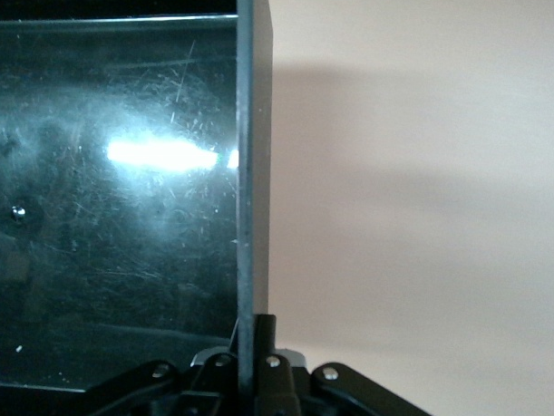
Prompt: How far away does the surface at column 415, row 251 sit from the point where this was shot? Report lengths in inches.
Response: 12.5 inches

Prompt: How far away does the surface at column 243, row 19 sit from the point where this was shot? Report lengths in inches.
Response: 3.9 inches

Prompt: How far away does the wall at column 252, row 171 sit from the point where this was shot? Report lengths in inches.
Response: 4.1 inches

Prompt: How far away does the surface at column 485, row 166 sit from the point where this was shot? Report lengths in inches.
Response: 11.9 inches

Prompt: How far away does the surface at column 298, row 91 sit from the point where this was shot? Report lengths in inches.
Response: 12.1 inches

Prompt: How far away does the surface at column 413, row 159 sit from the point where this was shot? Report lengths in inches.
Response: 12.1 inches

